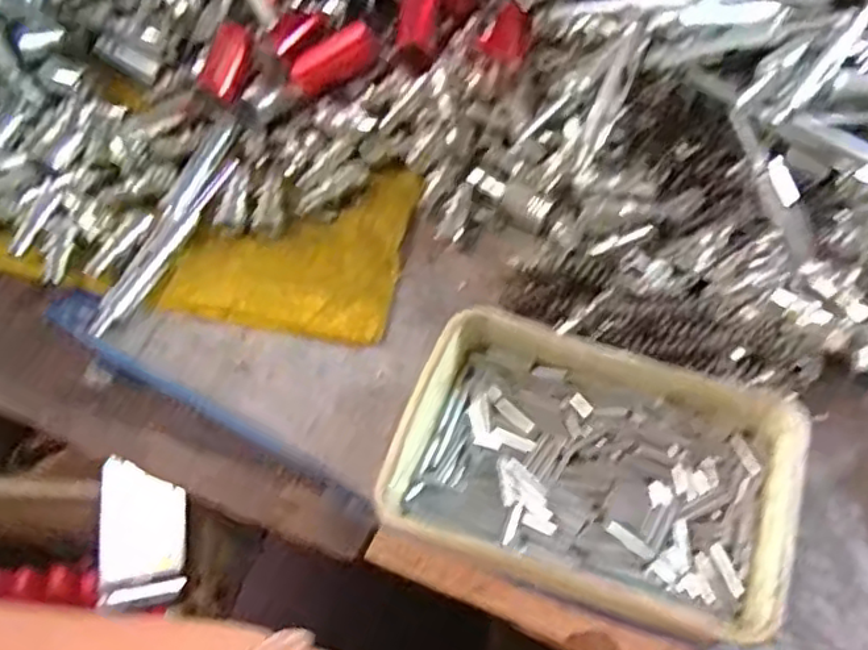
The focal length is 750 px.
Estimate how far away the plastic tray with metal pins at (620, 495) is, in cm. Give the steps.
Edge pixels: (396, 421), (795, 541)
True span ≈ 22.2 cm
Span in pixels = √((795 − 396)² + (541 − 421)²) = 417 px
Depth = focal length × true span / span in pixels = 750 × 22.2 / 417 = 39.9 cm
